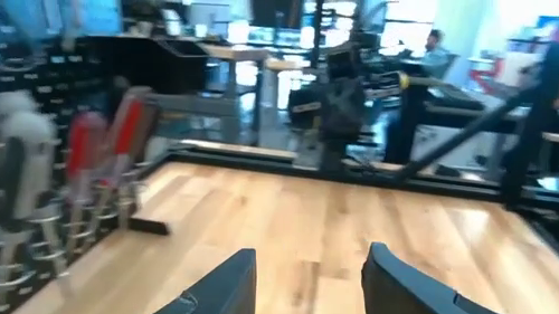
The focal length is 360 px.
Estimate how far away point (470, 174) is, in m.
0.85
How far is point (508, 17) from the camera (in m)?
3.31
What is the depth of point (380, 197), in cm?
71.4
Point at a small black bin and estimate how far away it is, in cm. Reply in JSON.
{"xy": [160, 63], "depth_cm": 38.9}
